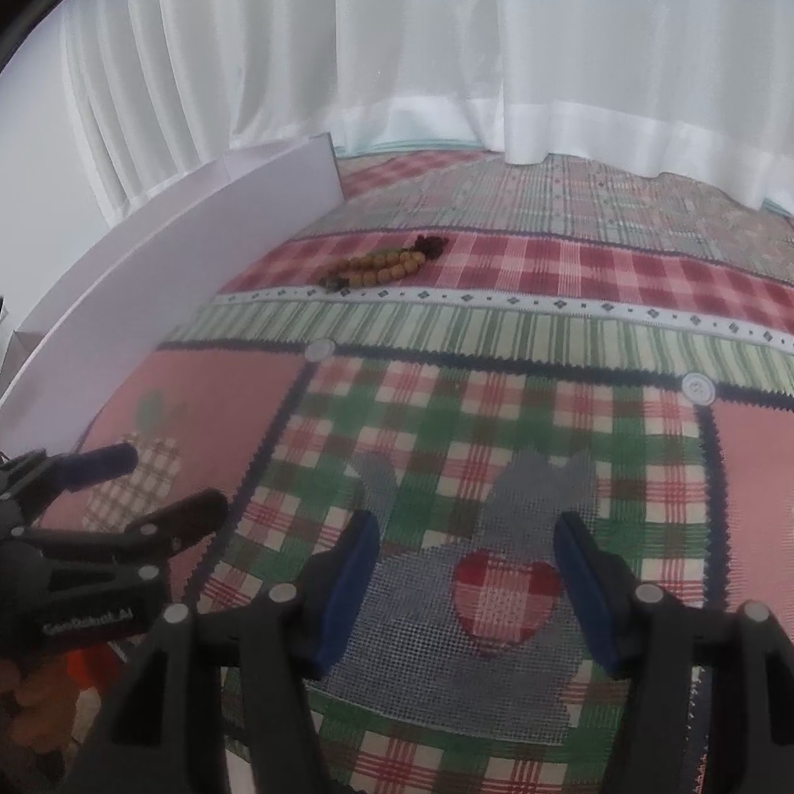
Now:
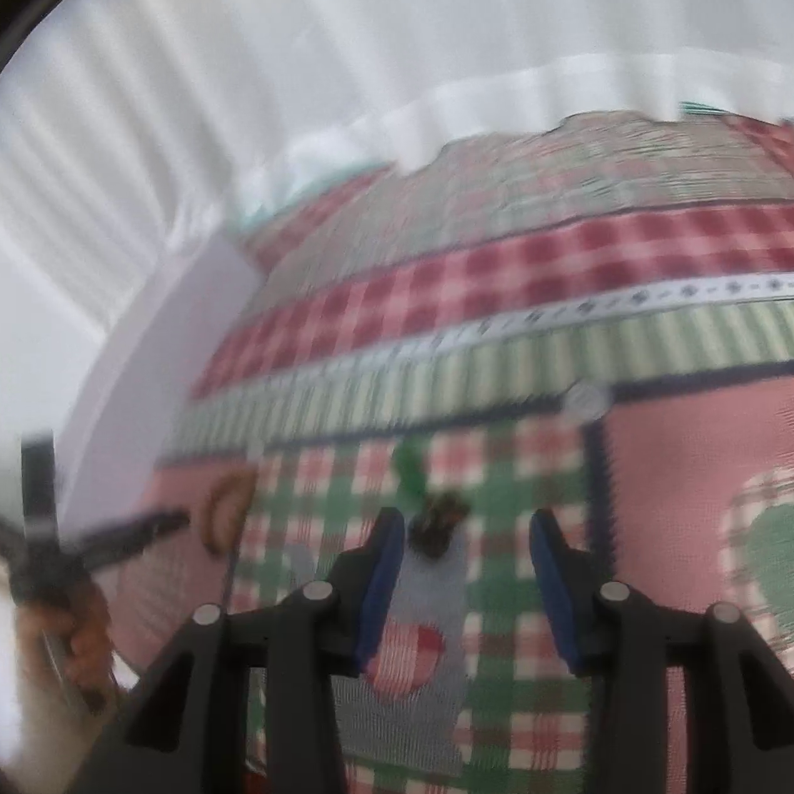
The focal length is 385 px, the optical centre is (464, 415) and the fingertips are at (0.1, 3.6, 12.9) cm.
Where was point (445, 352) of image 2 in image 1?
[568, 317]
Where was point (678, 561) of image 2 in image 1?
[766, 527]
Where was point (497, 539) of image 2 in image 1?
[626, 484]
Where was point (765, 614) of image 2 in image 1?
out of view
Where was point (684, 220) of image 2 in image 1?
[761, 286]
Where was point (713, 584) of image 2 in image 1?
[788, 552]
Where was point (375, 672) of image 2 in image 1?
[471, 617]
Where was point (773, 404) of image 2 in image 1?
out of view
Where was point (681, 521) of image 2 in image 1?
[768, 497]
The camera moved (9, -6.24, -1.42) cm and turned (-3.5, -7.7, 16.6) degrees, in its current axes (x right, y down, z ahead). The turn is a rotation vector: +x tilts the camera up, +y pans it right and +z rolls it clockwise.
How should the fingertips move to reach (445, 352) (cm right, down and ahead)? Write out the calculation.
Match in image 1: (568, 317)
Lens distortion: small
Without the rotation = (568, 317) rotated by (3.5, 7.7, -16.6) degrees = (589, 252)
Disparity in x = 589 − 445 = 144 px
Pixels from centre = 589 − 464 = 125 px
Depth = (focal length × move right − pixels from centre × move ahead) / disparity = (385 × 9 − 125 × (-1.42)) / 144 = (3465 − (-177.5)) / 144 = 3642.5 / 144 = 25.3 cm
Right of the camera = (x − centre x) × depth / focal length = (445 − 464) × 25.3 / 385 = -1.2 cm
Down from the camera = (y − centre y) × depth / focal length = (352 − 415) × 25.3 / 385 = -4.1 cm
Offset = (right, down, depth) − fingertips = (-1.2, -4.1, 25.3) − (0.1, 3.6, 12.9) = (-1.3, -7.7, 12.4) cm
Would the fingertips close on that exact spot? no
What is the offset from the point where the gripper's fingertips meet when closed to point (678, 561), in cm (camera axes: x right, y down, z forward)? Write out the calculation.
Match in image 1: (766, 527)
Lens distortion: too large to triangulate
Estimated depth ≈ 13.9 cm
Right of the camera ≈ 9.3 cm
Down from the camera ≈ 6.3 cm
Offset = (right, down, depth) − fingertips = (9.3, 6.3, 13.9) − (0.1, 3.6, 12.9) = (9.2, 2.7, 1.0) cm
Would the fingertips close on that exact spot? no
